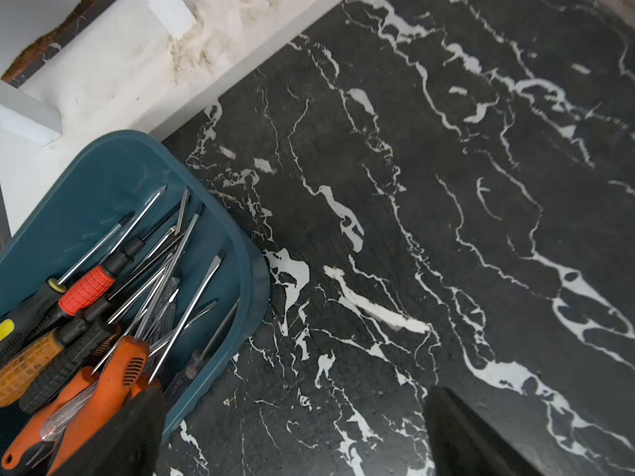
How much distance lies between pixel [314, 440] and pixel [318, 40], point to point? [inches] No need to be exact.
Answer: Roughly 11 inches.
How much distance lies between pixel [391, 265] and pixel [234, 19], point to point? [inches] No need to be exact.
Answer: Roughly 9 inches.
How much distance lies between pixel [609, 59] and pixel [241, 243], point to point? [inches] No need to be exact.
Answer: Roughly 10 inches.
Work out whether pixel [314, 440] or pixel [241, 243] is the more distant one.
Answer: Pixel [314, 440].
Compare the depth of pixel [318, 40] and pixel [391, 265]. Which is farther?
Answer: Pixel [318, 40].
